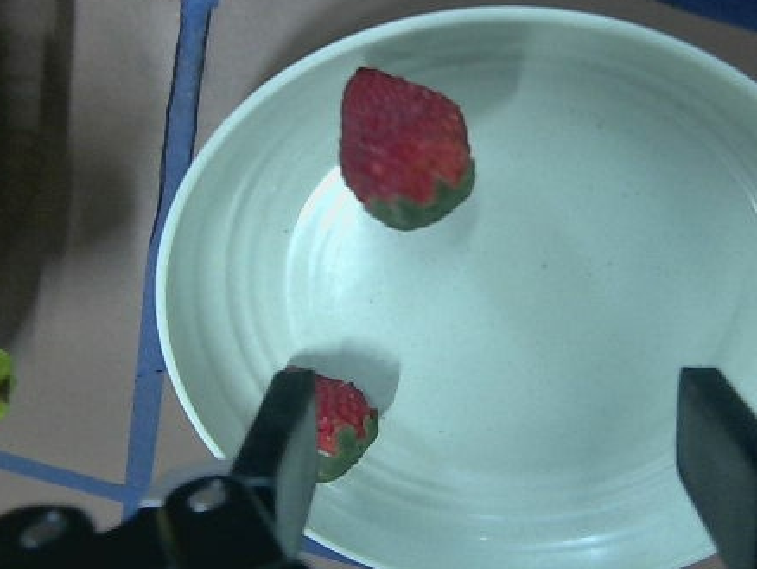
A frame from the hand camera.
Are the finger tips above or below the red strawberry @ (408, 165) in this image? below
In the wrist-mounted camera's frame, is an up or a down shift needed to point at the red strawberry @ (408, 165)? up
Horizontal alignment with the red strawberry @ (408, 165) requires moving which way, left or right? left
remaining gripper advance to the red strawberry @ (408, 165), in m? ~0.039 m
